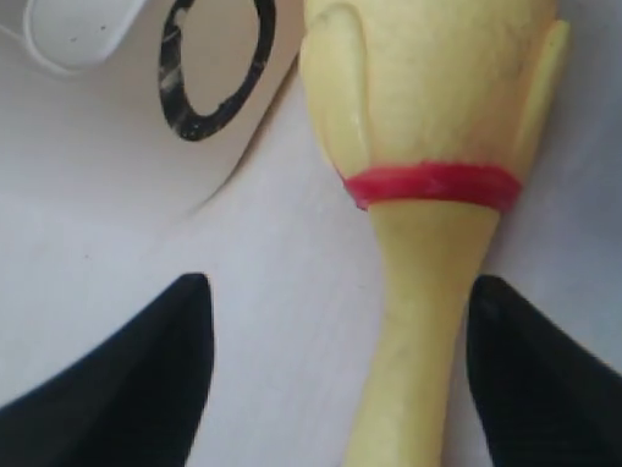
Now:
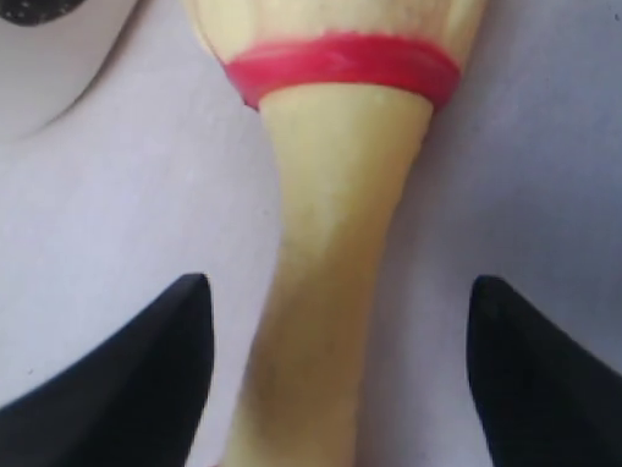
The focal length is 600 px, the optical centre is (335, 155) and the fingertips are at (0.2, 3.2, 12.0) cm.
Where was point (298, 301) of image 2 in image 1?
[396, 361]
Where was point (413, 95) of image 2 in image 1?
[485, 208]
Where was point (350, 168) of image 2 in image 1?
[435, 262]
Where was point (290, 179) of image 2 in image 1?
[391, 268]
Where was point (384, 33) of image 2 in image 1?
[464, 163]
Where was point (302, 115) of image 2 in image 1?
[402, 221]
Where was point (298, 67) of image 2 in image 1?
[401, 187]
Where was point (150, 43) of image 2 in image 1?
[276, 144]
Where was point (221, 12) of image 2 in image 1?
[345, 144]
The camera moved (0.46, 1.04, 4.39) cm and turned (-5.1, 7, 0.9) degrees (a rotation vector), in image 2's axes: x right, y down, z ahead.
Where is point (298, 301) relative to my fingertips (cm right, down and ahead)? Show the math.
Same point in image 1: (396, 361)
Lens distortion: small
Without the rotation = (396, 361) rotated by (5.1, -7, -0.9) degrees = (325, 302)
Parallax in x = 325 - 298 = 27 px
Pixels from centre = 325 - 335 = -10 px
Depth = (focal length · move right - pixels from centre · move ahead) / parallax = (600 · 0.46 - (-10) · 4.39) / 27 = (276 - (-43.9)) / 27 = 319.9 / 27 = 11.8 cm
Right of the camera = (x - centre x) · depth / focal length = (298 - 335) · 11.8 / 600 = -0.7 cm
Down from the camera = (y - centre y) · depth / focal length = (301 - 155) · 11.8 / 600 = 2.9 cm
Offset = (right, down, depth) - fingertips = (-0.7, 2.9, 11.8) - (0.2, 3.2, 12.0) = (-0.9, -0.3, -0.2) cm
Is that point where the fingertips would close? yes
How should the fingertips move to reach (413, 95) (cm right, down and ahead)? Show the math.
Same point in image 1: (485, 208)
Lens distortion: small
Without the rotation = (485, 208) rotated by (5.1, -7, -0.9) degrees = (409, 152)
Parallax in y = 152 - 95 = 57 px
Pixels from centre = 152 - 155 = -3 px
Depth = (focal length · move down - pixels from centre · move ahead) / parallax = (600 · 1.04 - (-3) · 4.39) / 57 = (624 - (-13.17)) / 57 = 637.17 / 57 = 11.2 cm
Right of the camera = (x - centre x) · depth / focal length = (413 - 335) · 11.2 / 600 = 1.5 cm
Down from the camera = (y - centre y) · depth / focal length = (95 - 155) · 11.2 / 600 = -1.1 cm
Offset = (right, down, depth) - fingertips = (1.5, -1.1, 11.2) - (0.2, 3.2, 12.0) = (1.3, -4.3, -0.8) cm
Is that point where the fingertips would close? no
